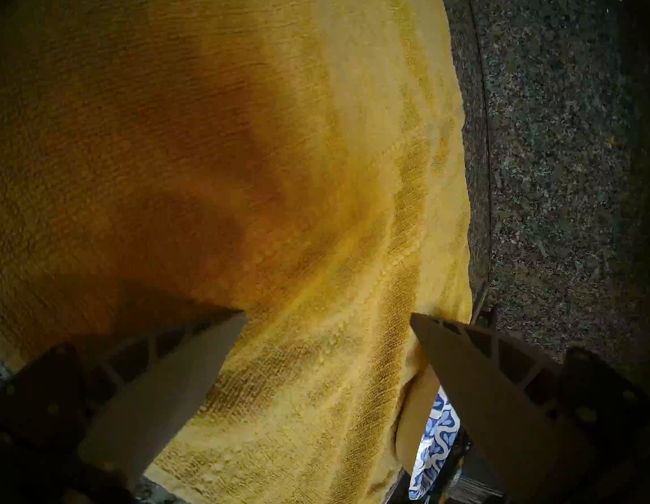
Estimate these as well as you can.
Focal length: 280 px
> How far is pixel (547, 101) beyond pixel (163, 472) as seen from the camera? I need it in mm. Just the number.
283
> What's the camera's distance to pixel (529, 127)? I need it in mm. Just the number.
419
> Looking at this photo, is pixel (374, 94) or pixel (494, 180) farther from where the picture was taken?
pixel (494, 180)
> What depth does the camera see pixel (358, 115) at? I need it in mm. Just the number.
165
